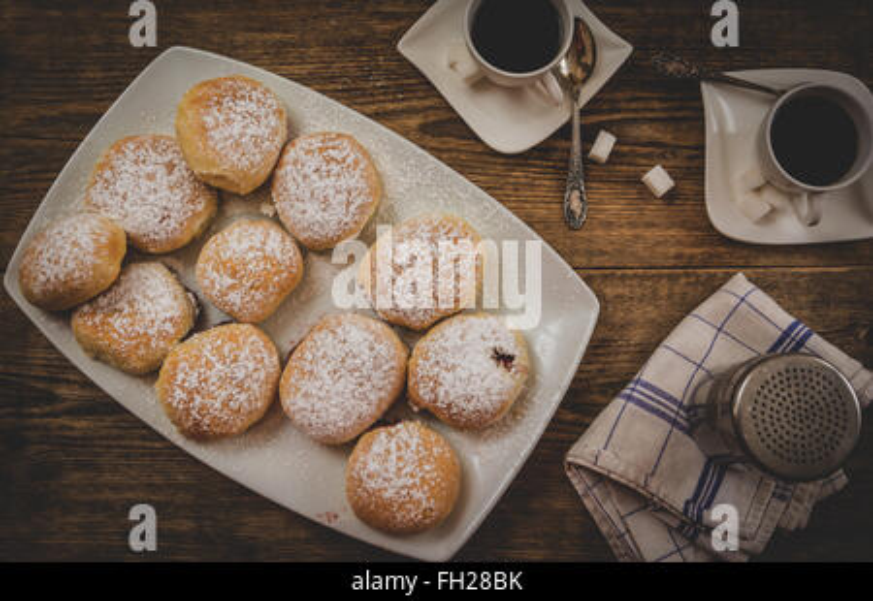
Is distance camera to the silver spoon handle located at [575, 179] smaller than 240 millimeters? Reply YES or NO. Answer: NO
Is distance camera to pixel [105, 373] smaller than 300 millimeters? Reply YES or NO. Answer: NO
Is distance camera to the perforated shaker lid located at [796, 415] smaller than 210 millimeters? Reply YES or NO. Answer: NO
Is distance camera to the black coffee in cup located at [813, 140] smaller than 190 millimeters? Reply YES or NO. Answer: NO
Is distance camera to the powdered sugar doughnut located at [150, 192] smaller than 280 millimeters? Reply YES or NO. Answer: NO
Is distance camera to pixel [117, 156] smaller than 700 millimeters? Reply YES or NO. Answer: YES
